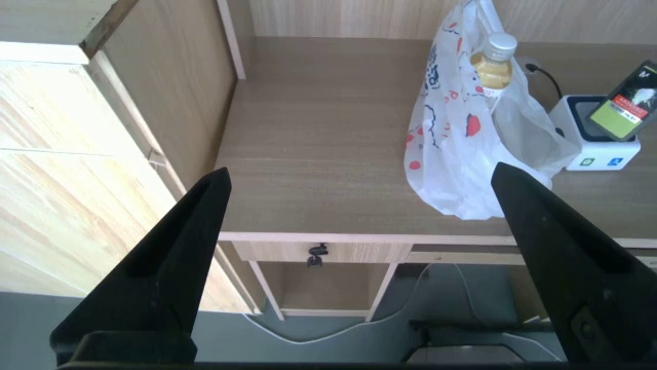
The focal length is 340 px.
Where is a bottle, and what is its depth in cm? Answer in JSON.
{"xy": [491, 61], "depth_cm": 45.7}
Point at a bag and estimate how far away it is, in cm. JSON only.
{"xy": [457, 144], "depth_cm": 45.4}
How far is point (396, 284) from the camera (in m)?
1.176
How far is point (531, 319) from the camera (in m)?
1.057
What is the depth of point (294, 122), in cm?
60.0
